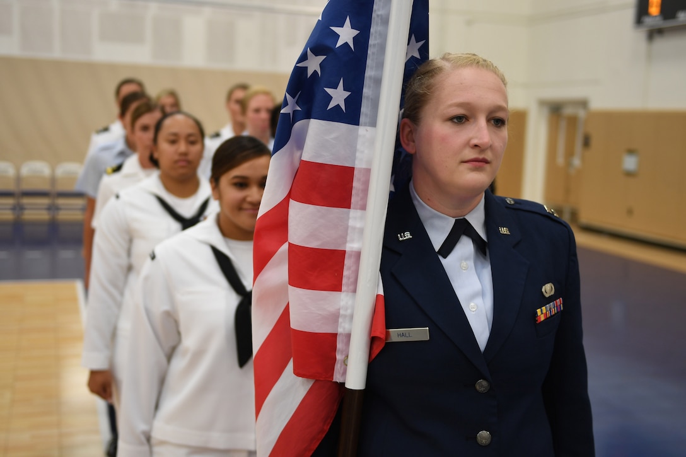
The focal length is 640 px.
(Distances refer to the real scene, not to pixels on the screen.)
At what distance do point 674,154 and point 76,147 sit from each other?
1190 cm

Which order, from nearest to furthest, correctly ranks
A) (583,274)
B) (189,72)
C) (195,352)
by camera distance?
1. (195,352)
2. (583,274)
3. (189,72)

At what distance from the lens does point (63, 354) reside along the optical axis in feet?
18.5

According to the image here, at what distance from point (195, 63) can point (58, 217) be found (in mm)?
4169

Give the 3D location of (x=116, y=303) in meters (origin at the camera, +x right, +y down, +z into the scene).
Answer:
(-1.19, 0.39, 3.36)

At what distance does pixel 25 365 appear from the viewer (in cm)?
536

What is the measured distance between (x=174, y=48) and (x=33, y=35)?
2440 millimetres

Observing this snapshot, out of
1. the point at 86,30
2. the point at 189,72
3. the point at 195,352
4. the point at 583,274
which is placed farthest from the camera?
the point at 189,72

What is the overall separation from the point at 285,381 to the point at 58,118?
13.5 meters

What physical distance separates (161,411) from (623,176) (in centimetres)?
1241

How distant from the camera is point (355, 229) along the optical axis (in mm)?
1564

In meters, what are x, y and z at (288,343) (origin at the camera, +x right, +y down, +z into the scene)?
(-0.14, 0.30, 1.68)

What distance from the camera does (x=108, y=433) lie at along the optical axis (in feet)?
13.7

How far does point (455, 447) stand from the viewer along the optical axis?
1.50m

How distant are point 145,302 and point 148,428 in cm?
47

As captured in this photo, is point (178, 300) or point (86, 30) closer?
point (178, 300)

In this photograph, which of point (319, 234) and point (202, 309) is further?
point (202, 309)

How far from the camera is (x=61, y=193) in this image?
12.9 m

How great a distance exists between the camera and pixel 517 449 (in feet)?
5.08

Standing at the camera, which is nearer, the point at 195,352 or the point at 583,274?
the point at 195,352

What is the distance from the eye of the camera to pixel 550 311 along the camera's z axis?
163 cm

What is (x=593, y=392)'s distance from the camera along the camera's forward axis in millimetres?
5027

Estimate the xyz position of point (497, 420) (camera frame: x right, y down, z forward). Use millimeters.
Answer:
(365, 453, 1511)
